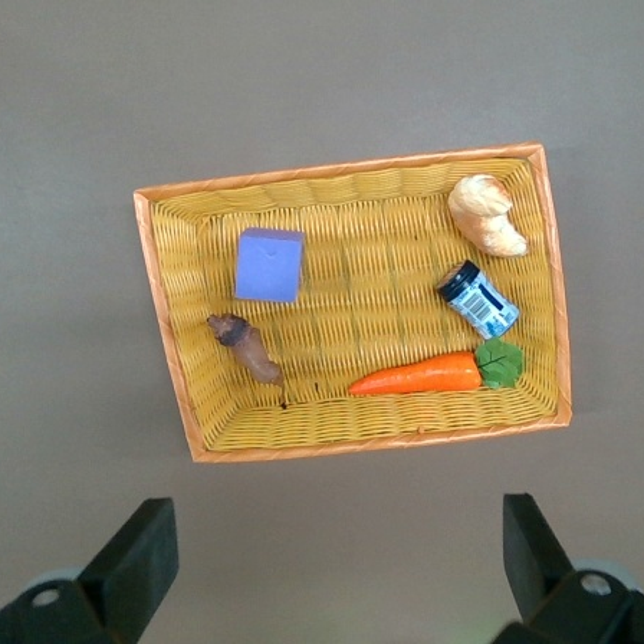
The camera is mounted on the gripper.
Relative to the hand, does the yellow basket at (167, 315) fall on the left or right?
Left

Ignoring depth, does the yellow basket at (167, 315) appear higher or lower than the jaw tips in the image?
Higher

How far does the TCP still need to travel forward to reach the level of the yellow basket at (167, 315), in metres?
About 0.382 metres

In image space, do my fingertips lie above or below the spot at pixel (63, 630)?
Above

